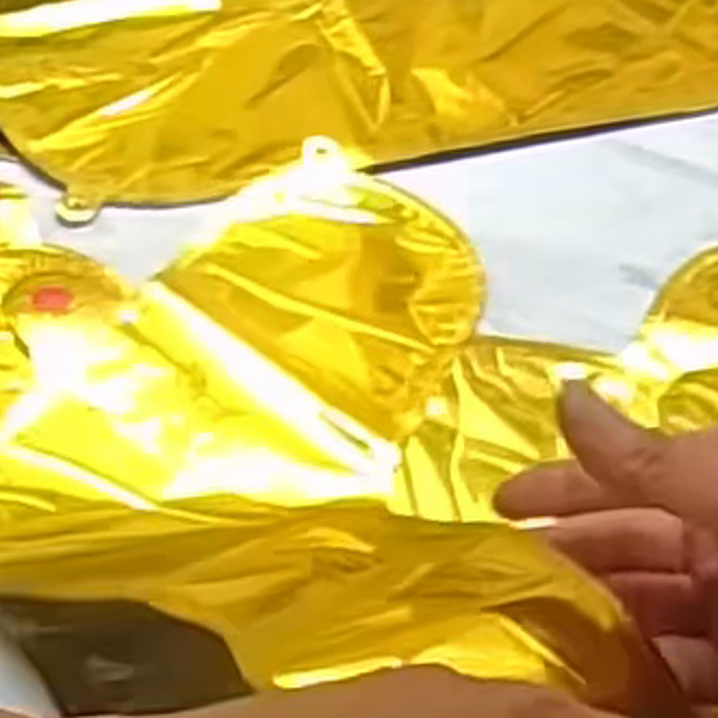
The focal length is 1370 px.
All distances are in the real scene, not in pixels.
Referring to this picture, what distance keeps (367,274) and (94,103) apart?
0.498 ft

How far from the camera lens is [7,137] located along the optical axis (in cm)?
57.6

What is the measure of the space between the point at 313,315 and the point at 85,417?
0.325ft

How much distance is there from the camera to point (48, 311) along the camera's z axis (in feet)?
1.68

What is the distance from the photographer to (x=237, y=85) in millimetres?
602

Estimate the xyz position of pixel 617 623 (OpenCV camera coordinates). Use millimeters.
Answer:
(71, 73, 393)

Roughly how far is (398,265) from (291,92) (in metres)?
0.11

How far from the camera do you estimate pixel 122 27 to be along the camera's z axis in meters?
0.63

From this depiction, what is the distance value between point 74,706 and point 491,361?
0.657 feet

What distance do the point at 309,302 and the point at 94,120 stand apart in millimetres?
135

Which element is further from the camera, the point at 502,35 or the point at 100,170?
the point at 502,35

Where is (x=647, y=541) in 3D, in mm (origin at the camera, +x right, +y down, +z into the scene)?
(84, 53, 415)

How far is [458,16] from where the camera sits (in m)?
0.66

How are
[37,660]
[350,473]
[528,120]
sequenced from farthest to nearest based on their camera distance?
1. [528,120]
2. [350,473]
3. [37,660]

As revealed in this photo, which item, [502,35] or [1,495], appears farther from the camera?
[502,35]

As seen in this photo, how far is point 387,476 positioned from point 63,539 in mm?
111

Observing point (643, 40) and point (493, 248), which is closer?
point (493, 248)

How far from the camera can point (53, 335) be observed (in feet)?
1.66

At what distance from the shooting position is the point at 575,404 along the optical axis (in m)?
0.39

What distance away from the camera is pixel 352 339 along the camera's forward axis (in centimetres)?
52.5

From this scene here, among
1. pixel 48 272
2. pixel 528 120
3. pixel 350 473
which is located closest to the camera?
pixel 350 473

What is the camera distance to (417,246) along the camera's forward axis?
1.823 feet

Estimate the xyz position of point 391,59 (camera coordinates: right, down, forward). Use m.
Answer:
(0.015, -0.141, 0.641)
